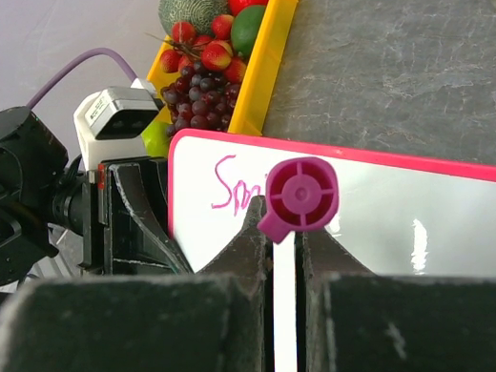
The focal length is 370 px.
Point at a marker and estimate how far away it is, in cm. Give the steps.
Pixel: (299, 198)
Opposite edges: (266, 207), (337, 182)
Span in the image = sqrt((337 - 266)^2 + (207 - 182)^2) = 75 px
Real span: about 1.9 cm
Depth = focal length * real span / span in the image = 370 * 1.9 / 75 = 9.4 cm
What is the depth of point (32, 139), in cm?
30.6
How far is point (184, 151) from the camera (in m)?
0.281
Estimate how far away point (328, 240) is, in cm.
10.8
